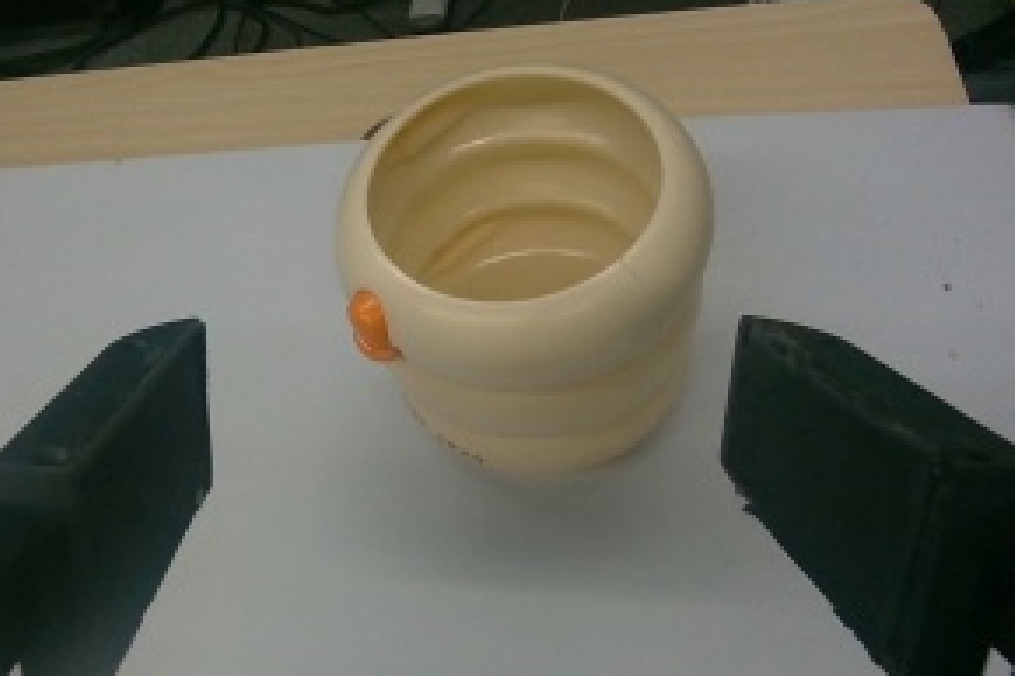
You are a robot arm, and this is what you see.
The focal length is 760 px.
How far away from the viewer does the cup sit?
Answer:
26.7 cm
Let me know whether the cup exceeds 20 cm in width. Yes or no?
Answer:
No
